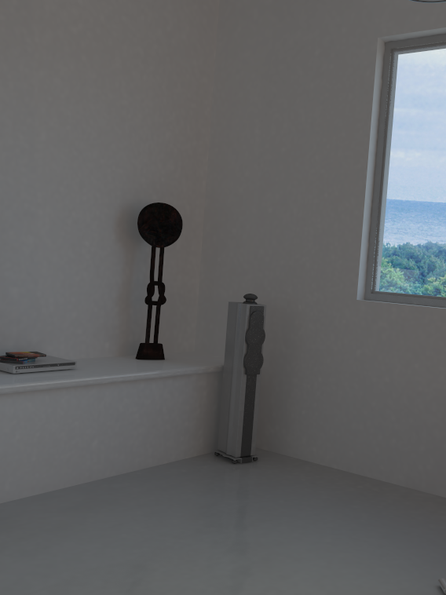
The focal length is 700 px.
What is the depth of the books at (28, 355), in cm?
418.0
